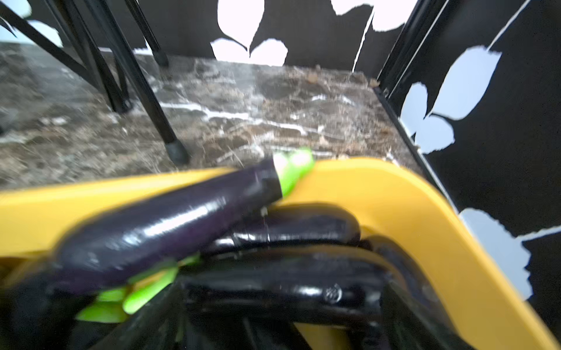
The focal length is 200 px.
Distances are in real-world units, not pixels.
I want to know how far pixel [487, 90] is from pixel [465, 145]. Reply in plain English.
They're about 73 mm apart.
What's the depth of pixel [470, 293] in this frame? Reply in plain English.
Maybe 126 mm.
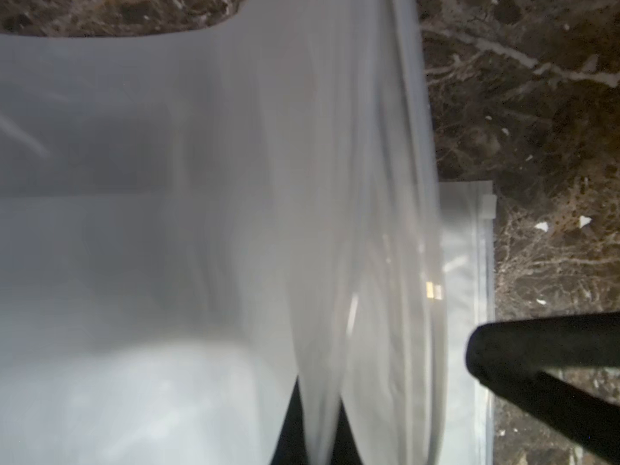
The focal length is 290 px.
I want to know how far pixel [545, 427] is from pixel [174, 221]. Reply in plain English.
They're about 232 mm apart.
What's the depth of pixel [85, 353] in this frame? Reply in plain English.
Maybe 131 mm.
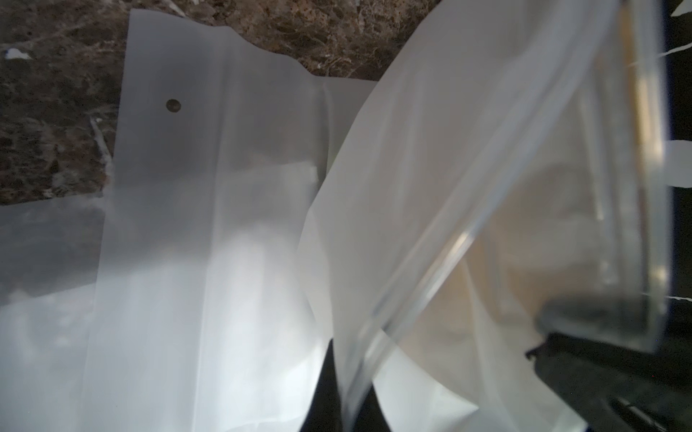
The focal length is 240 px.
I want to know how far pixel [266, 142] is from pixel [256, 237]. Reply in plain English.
They're about 67 mm apart.
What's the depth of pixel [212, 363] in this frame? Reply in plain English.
Maybe 163 mm.
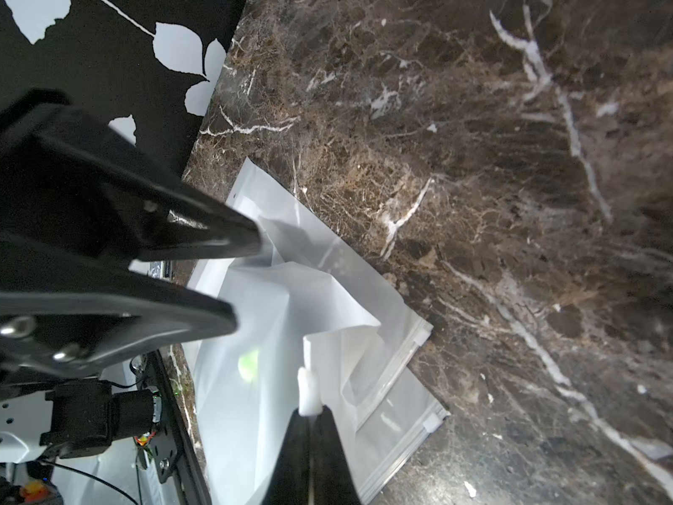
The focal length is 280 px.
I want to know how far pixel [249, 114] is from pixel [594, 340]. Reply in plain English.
They're about 441 mm apart.
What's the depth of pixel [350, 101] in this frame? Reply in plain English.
Maybe 303 mm.
